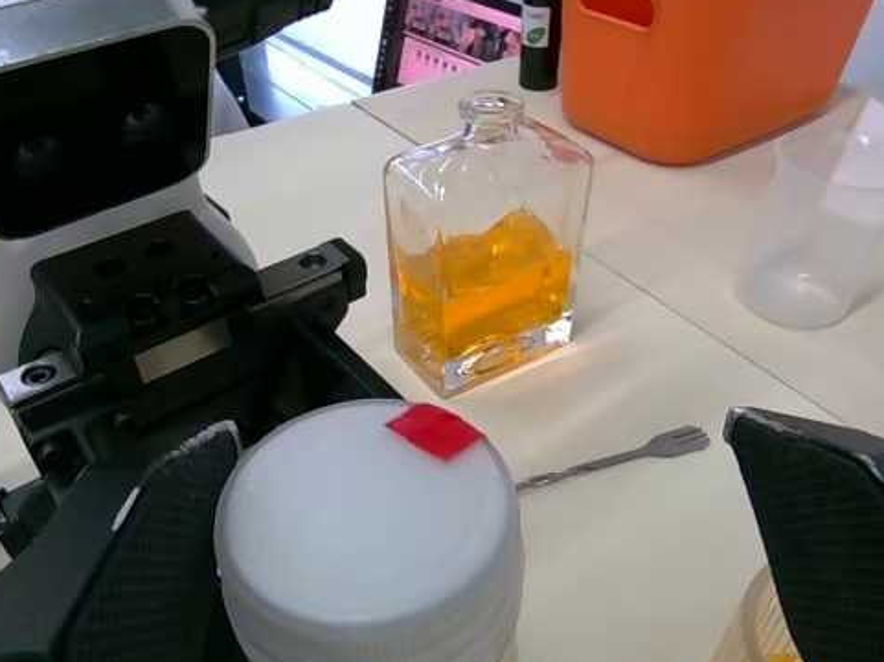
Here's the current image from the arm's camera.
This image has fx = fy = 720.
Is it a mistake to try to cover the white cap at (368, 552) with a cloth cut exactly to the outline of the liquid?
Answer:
no
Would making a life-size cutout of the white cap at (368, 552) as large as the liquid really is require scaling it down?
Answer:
no
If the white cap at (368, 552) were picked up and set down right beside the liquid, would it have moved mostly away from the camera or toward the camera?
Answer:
away from the camera
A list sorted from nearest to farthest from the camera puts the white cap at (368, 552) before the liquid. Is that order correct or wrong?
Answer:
correct
